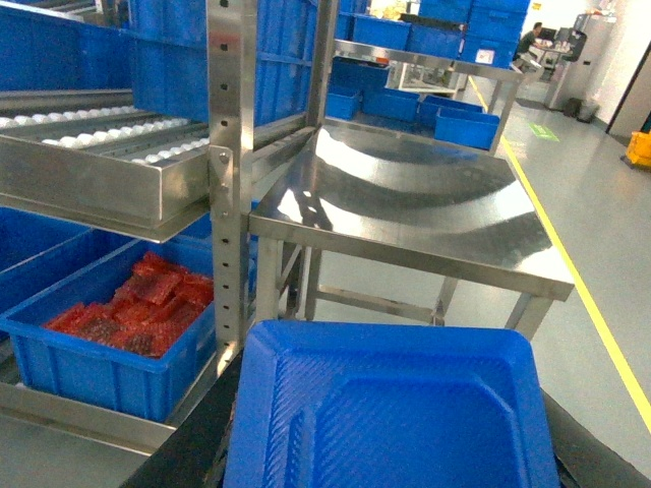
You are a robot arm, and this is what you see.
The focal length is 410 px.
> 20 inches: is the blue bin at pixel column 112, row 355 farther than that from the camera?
yes
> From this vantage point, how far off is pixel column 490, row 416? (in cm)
6.2
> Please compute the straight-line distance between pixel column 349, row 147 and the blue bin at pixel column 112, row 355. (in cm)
73.0
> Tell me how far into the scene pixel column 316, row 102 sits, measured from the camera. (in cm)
117.4
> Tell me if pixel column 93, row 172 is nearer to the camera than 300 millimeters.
no
